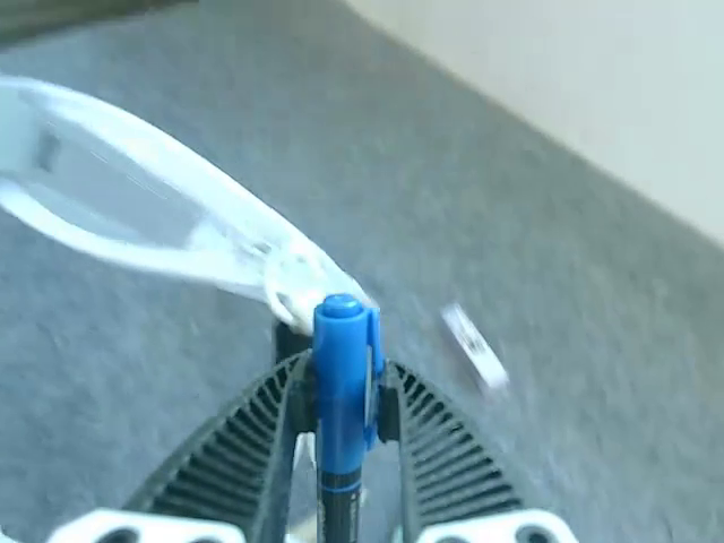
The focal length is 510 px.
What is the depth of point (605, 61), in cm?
44.1
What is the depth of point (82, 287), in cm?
34.8
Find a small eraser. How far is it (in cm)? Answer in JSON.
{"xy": [489, 368], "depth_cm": 32.3}
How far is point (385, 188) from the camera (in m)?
0.439
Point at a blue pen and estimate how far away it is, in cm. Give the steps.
Location: (347, 361)
Endpoints: (318, 418), (375, 418)
Span in pixels = 375 − 318 = 57 px
Physical span ≈ 1.4 cm
Distance = focal length × physical span / span in pixels = 510 × 1.4 / 57 = 12.5 cm
